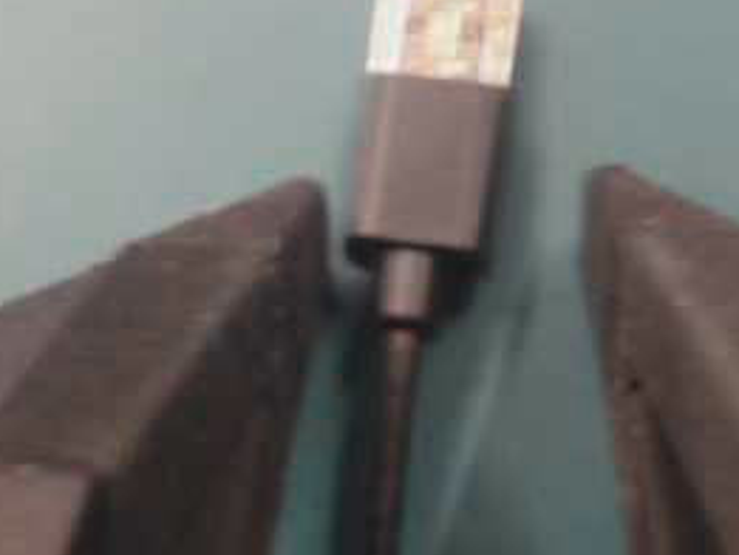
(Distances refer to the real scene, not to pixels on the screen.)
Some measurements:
Query: need distance the spot at (581, 522) to the spot at (12, 109)
Result: 6.0 centimeters
Query: i need the depth for the spot at (83, 128)
Result: 15.8 centimeters
Query: Any idea how far the spot at (324, 397) is from the spot at (83, 128)?
Result: 3.2 centimeters
Query: The spot at (545, 154) is how far from the camera?
Result: 15.6 centimeters
Query: The spot at (179, 159) — depth?
Result: 15.6 centimeters
Query: How far back from the lens is the spot at (324, 397)?
Result: 16.5 centimeters
Query: distance between the spot at (545, 154) and the spot at (293, 106)?
Result: 2.2 centimeters
Query: Give me the range from the camera to the spot at (293, 106).
Result: 15.8 centimeters
